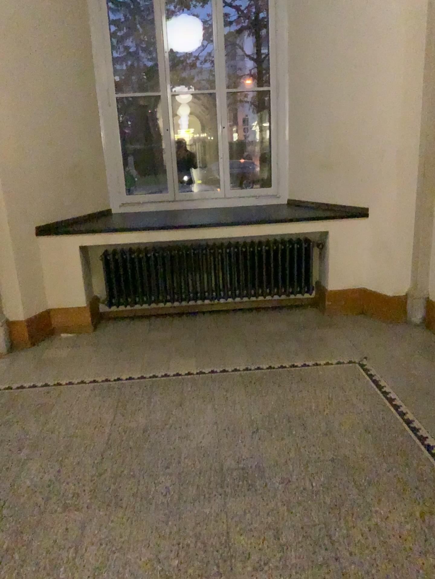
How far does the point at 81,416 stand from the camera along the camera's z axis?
9.42ft

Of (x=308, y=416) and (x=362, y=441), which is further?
(x=308, y=416)

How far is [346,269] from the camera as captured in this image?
4328 millimetres

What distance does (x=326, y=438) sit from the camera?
8.34 feet

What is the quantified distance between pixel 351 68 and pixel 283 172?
1214mm

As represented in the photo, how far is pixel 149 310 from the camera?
4441 mm

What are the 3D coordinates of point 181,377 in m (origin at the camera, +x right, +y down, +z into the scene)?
(-0.24, 0.65, 3.31)

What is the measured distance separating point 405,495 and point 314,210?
263 centimetres

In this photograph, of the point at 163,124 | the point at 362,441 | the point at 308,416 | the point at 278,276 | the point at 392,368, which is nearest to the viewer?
the point at 362,441

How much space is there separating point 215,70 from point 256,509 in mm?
4028

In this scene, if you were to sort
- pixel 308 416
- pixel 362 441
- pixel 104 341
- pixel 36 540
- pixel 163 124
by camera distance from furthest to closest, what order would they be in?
pixel 163 124
pixel 104 341
pixel 308 416
pixel 362 441
pixel 36 540

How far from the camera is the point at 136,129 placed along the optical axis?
480 cm

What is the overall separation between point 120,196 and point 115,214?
0.63ft

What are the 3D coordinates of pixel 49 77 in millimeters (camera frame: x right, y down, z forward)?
(-1390, -1723, 4027)

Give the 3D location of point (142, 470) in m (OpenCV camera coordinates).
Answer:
(-0.36, 0.91, 2.35)

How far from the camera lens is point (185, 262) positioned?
169 inches

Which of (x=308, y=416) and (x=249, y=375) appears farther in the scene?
(x=249, y=375)

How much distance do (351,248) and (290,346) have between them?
1.14 m

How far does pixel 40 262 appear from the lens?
13.3ft

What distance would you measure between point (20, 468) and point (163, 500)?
2.61 ft

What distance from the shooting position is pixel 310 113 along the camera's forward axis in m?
4.54

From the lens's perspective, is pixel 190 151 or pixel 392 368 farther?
pixel 190 151

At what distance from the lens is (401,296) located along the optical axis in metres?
4.03
